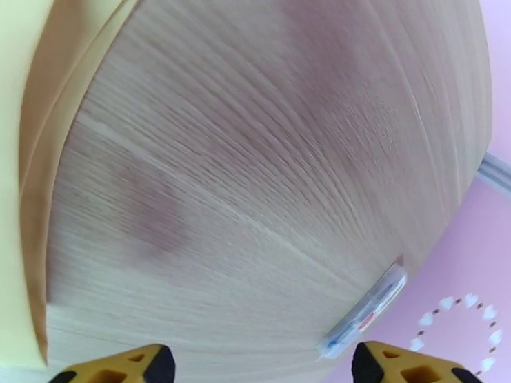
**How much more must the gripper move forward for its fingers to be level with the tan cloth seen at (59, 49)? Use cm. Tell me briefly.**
1.5 centimetres from the fingertips.

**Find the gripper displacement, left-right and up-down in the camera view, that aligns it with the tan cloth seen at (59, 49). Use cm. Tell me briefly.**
6.1 centimetres left and 10.2 centimetres up, roughly.

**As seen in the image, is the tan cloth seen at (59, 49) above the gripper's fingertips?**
Yes.

